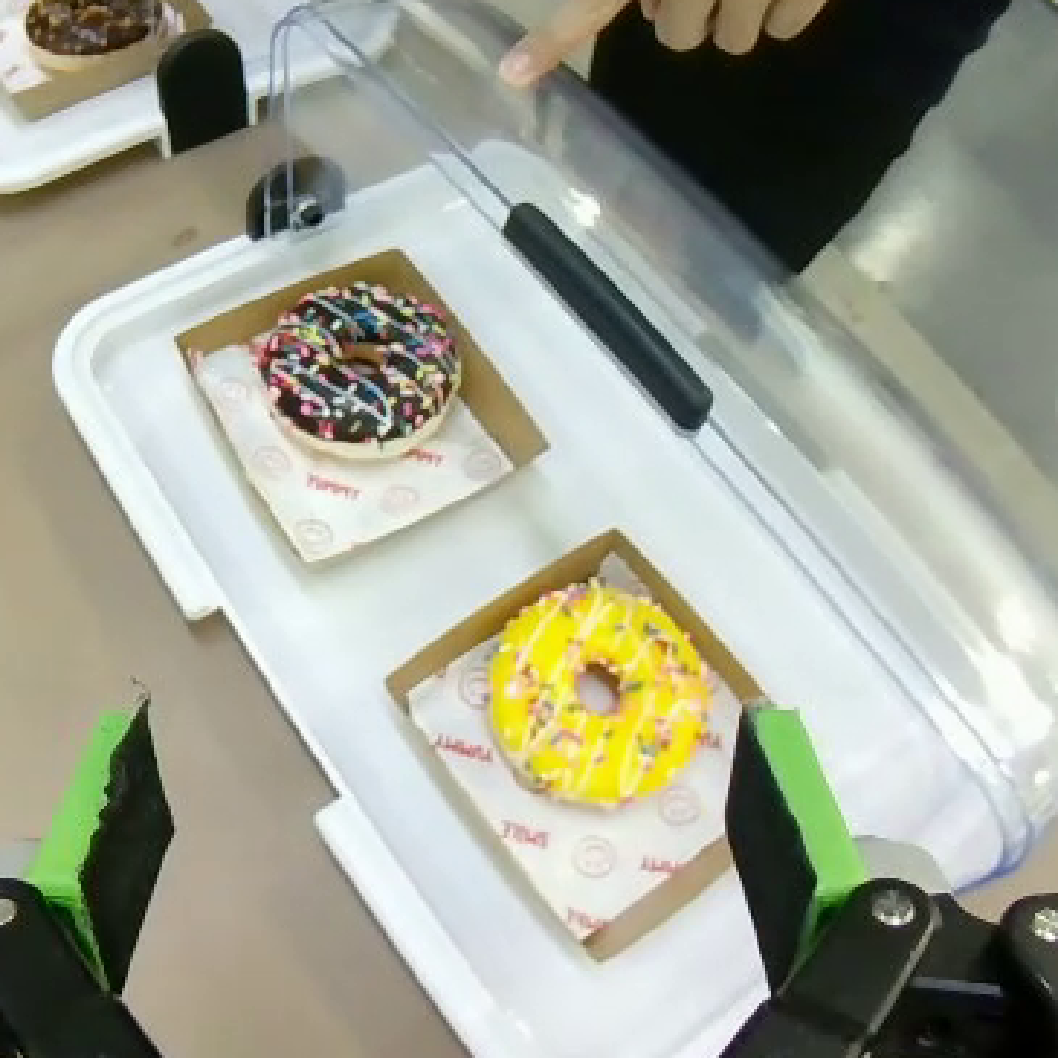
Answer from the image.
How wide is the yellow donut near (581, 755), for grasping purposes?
Around 9 cm, I'd say.
